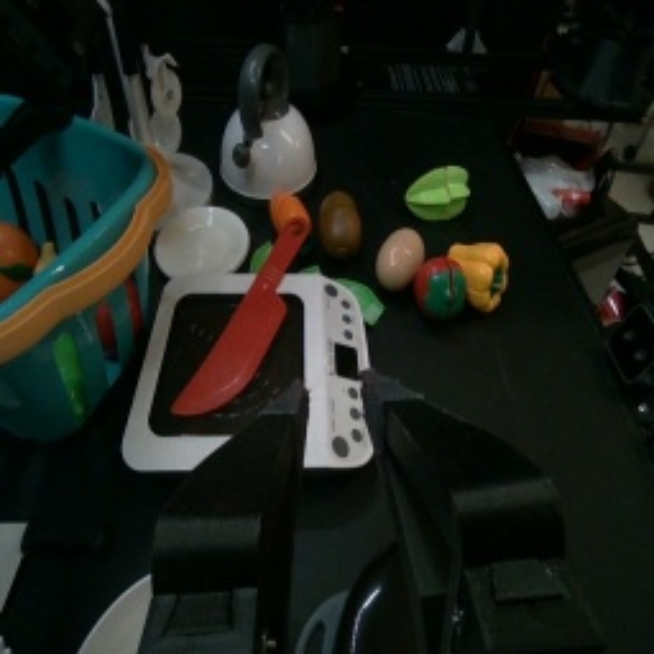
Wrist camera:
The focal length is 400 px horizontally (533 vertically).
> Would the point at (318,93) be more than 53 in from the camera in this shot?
nope
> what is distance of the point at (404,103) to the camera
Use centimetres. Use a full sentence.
The depth of the point at (404,103) is 70.5 cm.
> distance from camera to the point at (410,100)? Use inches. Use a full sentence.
Looking through the camera, the point at (410,100) is about 27.7 in away.
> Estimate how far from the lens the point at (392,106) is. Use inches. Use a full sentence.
The point at (392,106) is at a depth of 27.8 in.
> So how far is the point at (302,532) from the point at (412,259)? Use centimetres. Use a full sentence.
A string stretched from the point at (302,532) to the point at (412,259) would measure 24.5 cm.
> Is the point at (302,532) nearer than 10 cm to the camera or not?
nope
